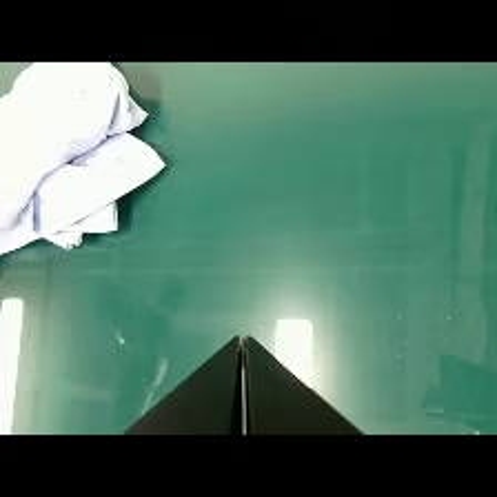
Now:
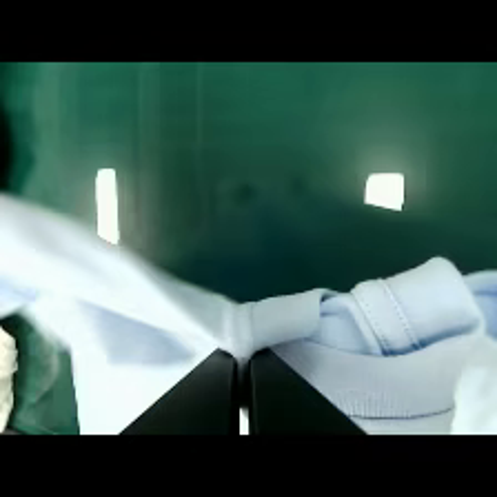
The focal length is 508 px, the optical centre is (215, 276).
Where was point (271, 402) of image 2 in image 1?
on the gripper
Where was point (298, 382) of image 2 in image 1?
on the gripper
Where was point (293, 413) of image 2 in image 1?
on the gripper
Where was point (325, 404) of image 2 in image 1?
on the gripper
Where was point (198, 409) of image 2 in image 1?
on the gripper
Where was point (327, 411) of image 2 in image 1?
on the gripper
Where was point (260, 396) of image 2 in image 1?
on the gripper
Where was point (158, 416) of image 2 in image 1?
on the gripper
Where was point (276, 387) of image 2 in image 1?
on the gripper
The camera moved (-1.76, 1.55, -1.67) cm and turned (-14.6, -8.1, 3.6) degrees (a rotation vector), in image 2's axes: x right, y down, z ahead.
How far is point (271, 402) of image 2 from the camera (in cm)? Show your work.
Same point in image 1: it moves with the camera, so can't triangulate
Estimated depth ≈ 11.7 cm
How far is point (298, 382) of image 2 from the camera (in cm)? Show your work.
Same point in image 1: it moves with the camera, so can't triangulate
Estimated depth ≈ 12.7 cm
